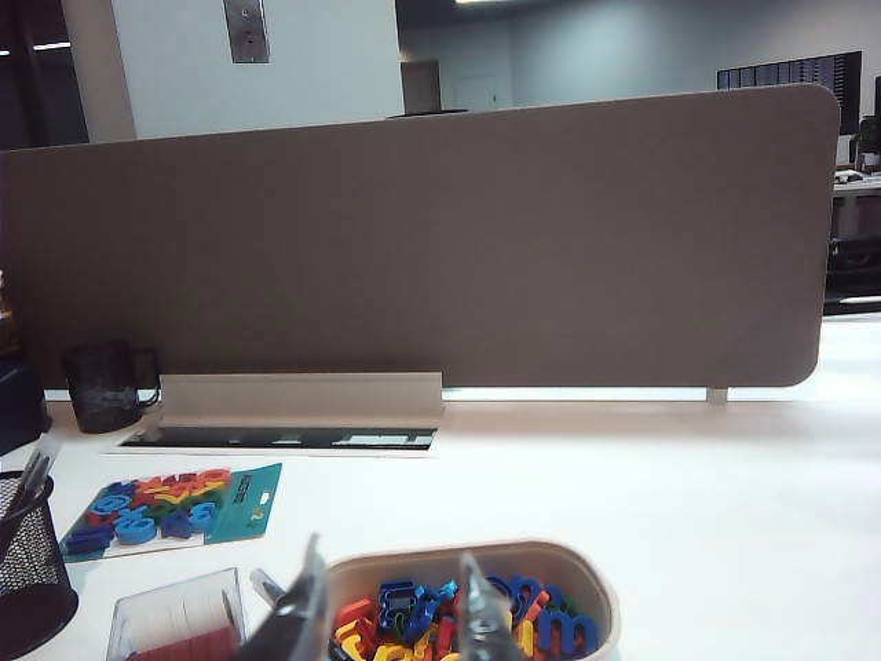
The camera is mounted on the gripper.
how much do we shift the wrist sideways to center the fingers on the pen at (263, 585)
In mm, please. left: 108
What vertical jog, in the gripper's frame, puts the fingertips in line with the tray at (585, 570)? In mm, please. down: 251
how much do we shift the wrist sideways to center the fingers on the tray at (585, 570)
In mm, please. right: 90
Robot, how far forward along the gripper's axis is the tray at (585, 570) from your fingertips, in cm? 19.4
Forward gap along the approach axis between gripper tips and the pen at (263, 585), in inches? 7.1
